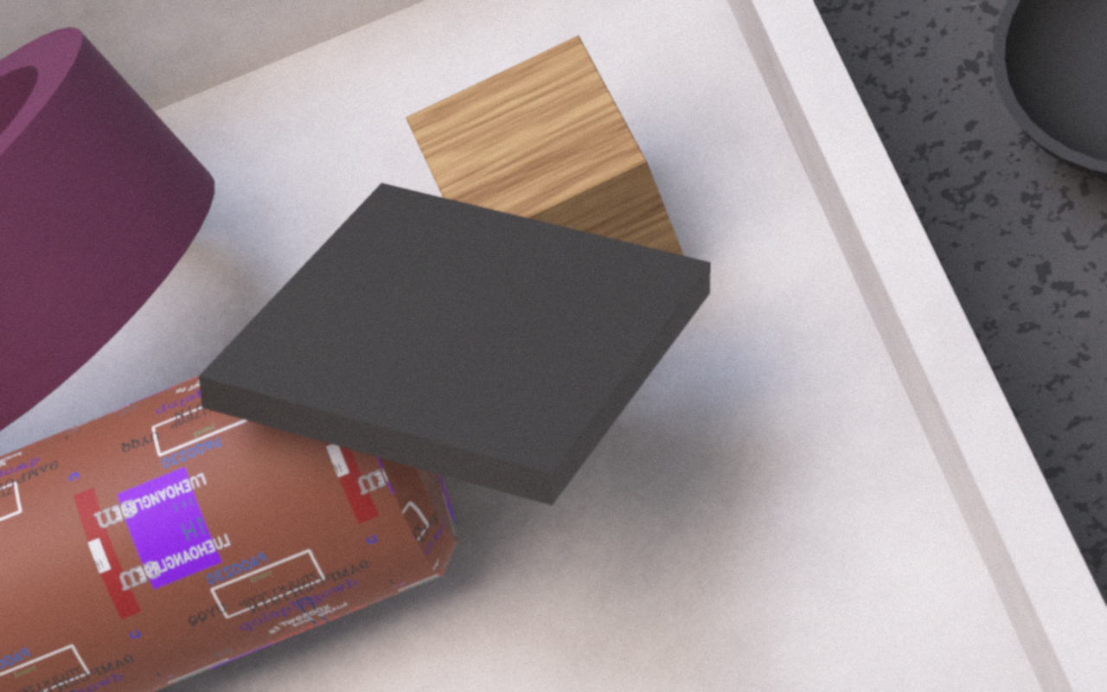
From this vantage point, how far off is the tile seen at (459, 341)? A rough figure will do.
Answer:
650 mm
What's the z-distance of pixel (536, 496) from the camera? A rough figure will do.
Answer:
618 mm
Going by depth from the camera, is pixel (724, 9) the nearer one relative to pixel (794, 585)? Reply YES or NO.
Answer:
NO
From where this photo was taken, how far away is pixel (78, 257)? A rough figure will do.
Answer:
692 mm
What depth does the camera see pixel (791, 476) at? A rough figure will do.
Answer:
690 mm
